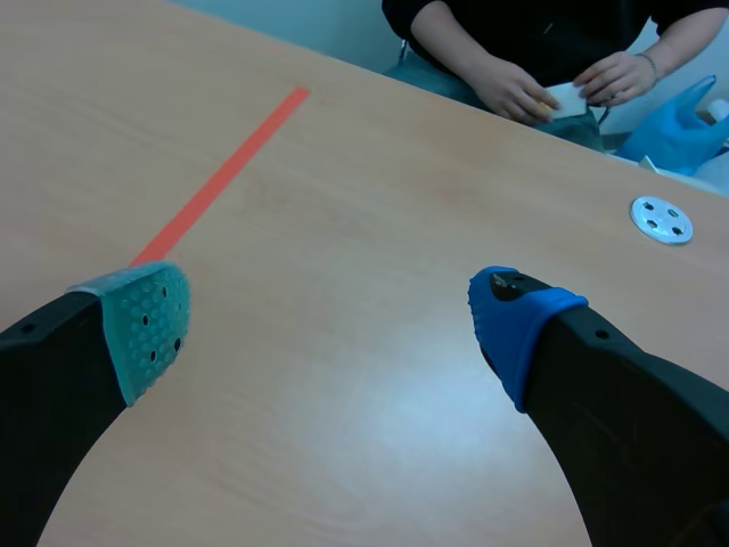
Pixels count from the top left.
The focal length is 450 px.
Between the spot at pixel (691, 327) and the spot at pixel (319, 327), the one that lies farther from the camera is the spot at pixel (691, 327).
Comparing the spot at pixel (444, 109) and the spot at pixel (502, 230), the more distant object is the spot at pixel (444, 109).
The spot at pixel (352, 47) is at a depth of 107cm.
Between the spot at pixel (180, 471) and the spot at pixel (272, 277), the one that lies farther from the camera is the spot at pixel (272, 277).
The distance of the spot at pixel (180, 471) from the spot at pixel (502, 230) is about 37cm.
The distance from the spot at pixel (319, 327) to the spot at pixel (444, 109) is 37cm.
